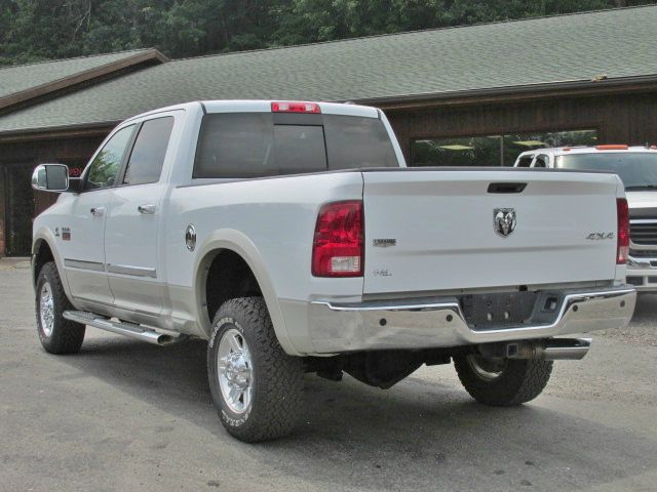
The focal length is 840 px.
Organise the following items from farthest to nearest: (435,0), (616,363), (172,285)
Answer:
(435,0) > (616,363) > (172,285)

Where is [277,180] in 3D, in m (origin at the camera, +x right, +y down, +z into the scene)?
(-0.28, -0.37, 4.72)

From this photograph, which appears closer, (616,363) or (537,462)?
(537,462)

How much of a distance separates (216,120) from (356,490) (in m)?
2.98

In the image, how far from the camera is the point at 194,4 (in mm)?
46906

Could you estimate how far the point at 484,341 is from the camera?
14.9 feet

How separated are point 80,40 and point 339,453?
50.3m

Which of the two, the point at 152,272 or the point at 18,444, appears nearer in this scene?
the point at 18,444

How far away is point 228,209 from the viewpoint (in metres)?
5.05

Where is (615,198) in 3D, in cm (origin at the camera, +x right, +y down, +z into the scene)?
(173, -29, 507)

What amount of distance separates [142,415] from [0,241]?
18694 mm

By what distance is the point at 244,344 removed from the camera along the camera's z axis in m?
4.99

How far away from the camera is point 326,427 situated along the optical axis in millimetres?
5371

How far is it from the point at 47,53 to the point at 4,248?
3096 cm

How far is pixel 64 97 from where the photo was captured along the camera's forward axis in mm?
25109

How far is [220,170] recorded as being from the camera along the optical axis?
19.6 feet

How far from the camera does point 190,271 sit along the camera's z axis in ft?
18.0

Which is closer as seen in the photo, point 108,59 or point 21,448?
point 21,448

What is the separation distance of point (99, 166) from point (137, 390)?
2074 mm

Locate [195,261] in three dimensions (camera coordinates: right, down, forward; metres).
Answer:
(-0.85, 0.10, 5.37)

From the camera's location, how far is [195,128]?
597cm

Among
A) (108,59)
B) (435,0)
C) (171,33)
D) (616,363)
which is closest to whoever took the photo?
(616,363)

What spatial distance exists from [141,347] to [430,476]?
453cm
